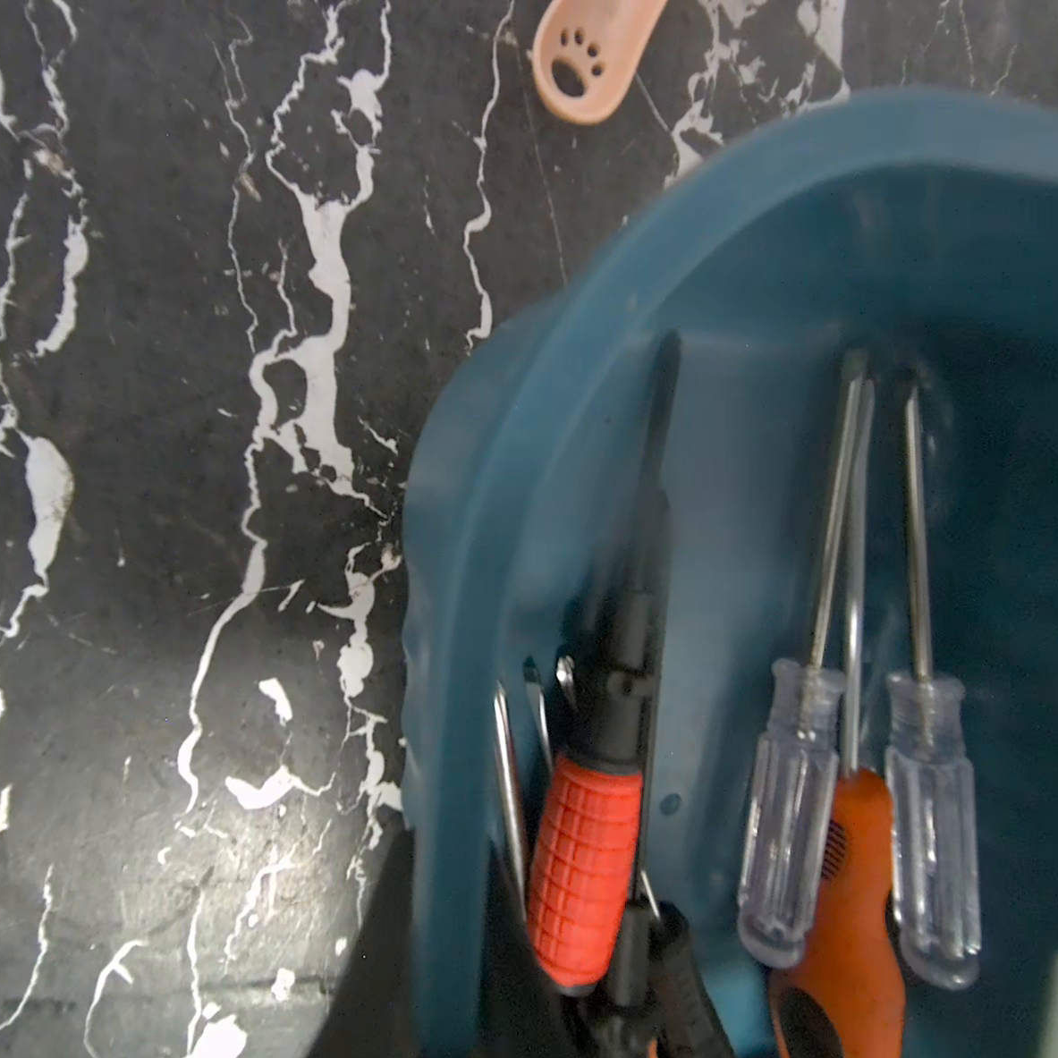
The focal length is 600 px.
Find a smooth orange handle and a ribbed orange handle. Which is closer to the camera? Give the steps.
Smooth orange handle: at (844, 981), depth ≈ 13.7 cm
Ribbed orange handle: at (588, 836), depth ≈ 11.4 cm
Depths: 11.4 < 13.7
Closer to the camera: ribbed orange handle
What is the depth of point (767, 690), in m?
0.148
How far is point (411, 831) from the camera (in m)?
0.091
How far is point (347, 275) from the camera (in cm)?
14.0
